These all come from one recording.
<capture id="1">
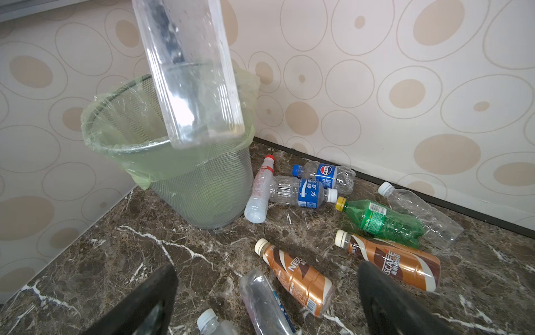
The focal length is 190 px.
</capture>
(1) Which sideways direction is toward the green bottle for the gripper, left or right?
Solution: right
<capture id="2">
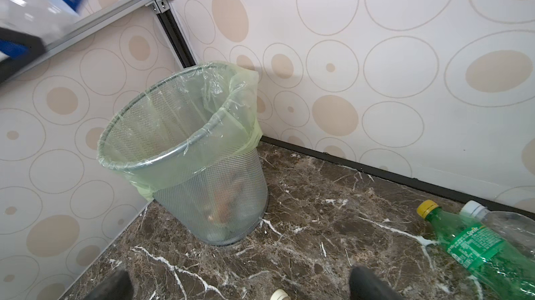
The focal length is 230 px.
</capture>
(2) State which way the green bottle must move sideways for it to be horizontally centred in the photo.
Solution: left
